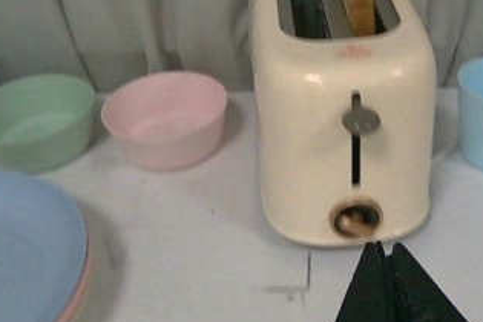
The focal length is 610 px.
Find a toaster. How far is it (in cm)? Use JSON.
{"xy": [345, 101], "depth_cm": 40.8}
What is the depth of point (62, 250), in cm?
46.0
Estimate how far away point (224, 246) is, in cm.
49.1
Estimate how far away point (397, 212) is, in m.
0.465
